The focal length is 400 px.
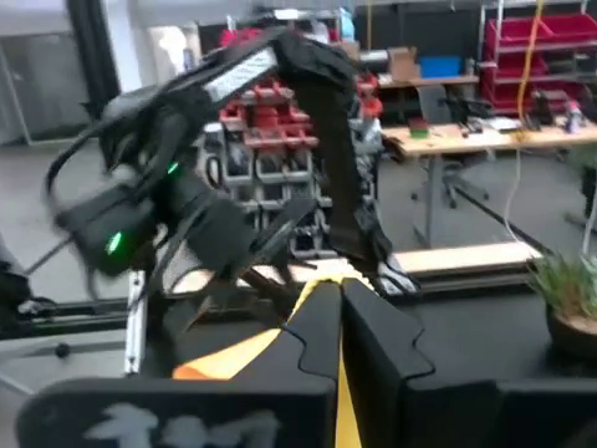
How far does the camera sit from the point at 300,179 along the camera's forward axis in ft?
7.081

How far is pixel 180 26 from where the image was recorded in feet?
15.143

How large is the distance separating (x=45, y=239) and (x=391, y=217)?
2625 millimetres

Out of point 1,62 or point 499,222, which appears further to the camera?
point 1,62

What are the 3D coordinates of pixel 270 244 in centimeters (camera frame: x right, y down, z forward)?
(-2.7, 2.0, 38.9)

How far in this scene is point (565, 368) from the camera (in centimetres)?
51.4

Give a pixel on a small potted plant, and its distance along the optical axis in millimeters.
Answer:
(577, 299), 516 millimeters

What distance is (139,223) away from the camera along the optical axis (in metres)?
0.350

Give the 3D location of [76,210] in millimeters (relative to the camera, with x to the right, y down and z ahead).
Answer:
(-179, -10, 322)

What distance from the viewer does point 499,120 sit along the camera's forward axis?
242.9cm

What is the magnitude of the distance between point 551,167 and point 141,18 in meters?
4.722

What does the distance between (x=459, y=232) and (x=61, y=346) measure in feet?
8.080

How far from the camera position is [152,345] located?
0.613 meters

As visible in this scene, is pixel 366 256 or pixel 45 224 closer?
pixel 366 256

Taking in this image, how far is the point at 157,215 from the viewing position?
0.373m

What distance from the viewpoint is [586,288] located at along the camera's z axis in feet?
1.703

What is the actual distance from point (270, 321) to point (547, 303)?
404 millimetres

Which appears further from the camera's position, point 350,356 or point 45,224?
point 45,224
